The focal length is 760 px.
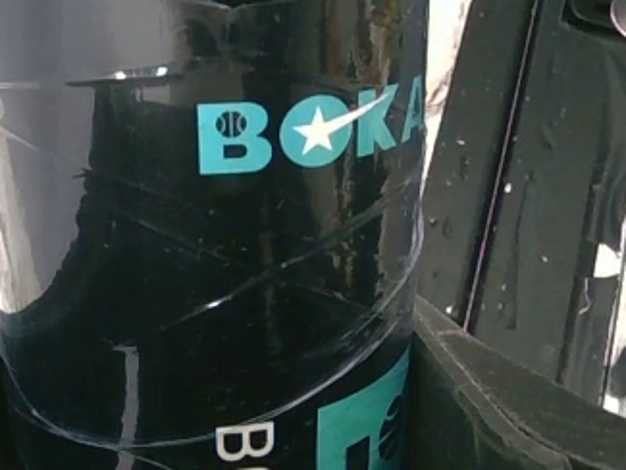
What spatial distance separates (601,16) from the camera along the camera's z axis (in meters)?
0.391

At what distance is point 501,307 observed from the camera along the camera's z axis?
13.73 inches

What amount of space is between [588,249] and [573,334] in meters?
0.041

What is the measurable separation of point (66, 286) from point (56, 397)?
16 mm

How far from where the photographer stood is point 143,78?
0.076 meters

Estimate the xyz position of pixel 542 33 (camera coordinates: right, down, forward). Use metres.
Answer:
(0.115, -0.102, 0.390)

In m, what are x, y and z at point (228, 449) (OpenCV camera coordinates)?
(-0.010, 0.026, 0.091)

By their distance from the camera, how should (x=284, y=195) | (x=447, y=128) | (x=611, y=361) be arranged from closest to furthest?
(x=284, y=195)
(x=611, y=361)
(x=447, y=128)

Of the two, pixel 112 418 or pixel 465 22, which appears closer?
pixel 112 418

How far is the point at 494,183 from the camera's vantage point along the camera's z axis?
1.199ft

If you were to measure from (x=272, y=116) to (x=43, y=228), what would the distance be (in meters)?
0.030

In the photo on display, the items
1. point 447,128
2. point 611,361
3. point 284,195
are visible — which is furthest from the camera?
point 447,128

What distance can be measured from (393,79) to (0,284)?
0.057 metres

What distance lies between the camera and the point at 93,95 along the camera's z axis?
77 millimetres

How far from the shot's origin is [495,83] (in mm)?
380

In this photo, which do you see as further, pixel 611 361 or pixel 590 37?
pixel 590 37

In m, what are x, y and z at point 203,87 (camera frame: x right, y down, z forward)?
(-0.011, -0.015, 0.076)

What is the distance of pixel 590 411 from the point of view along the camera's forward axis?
0.297 feet

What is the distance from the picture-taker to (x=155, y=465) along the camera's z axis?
0.299 ft

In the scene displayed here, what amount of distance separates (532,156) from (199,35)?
31.9cm

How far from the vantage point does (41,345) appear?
92 millimetres

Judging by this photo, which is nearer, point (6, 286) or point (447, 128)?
point (6, 286)
